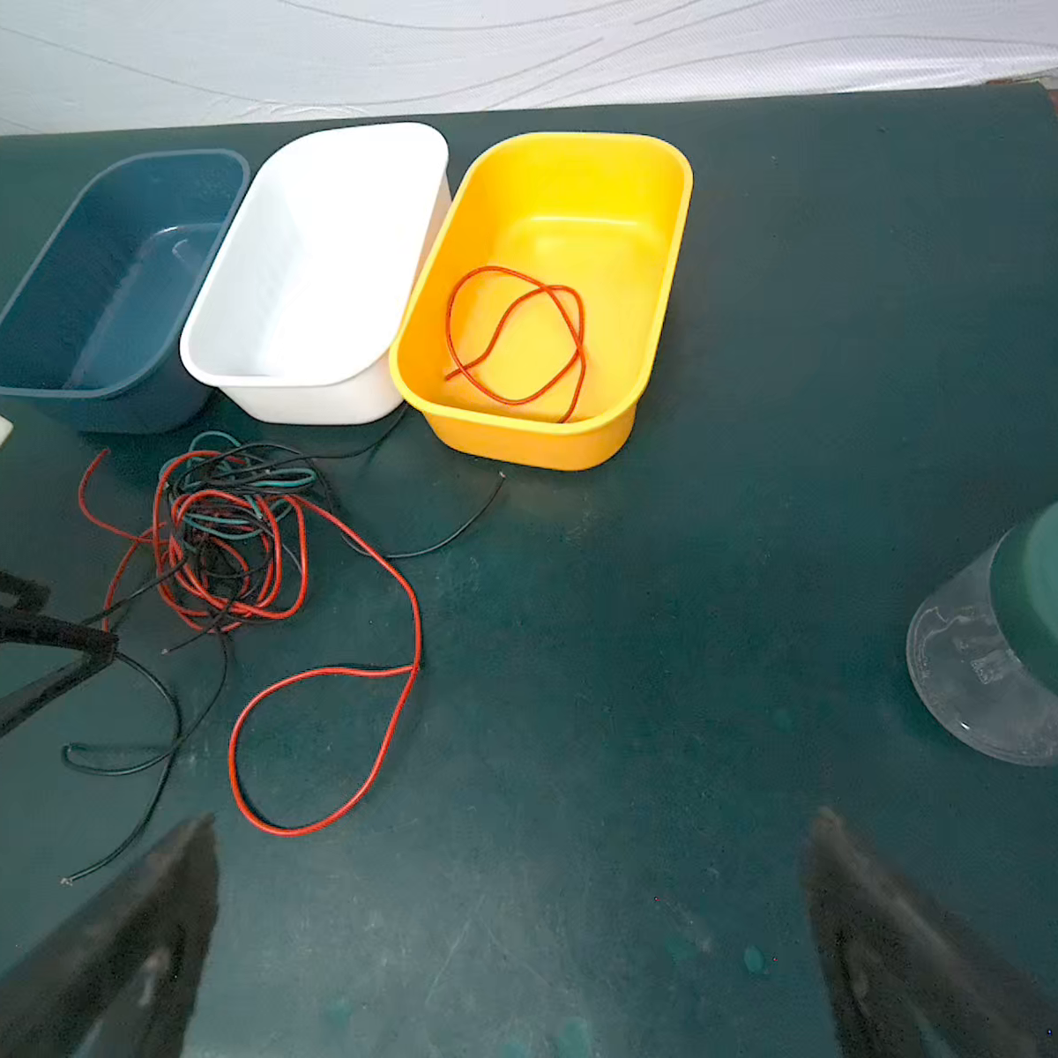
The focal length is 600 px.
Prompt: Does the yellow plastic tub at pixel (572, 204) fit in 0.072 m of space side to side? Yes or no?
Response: no

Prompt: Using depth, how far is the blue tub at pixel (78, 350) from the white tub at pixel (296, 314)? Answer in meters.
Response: 0.194

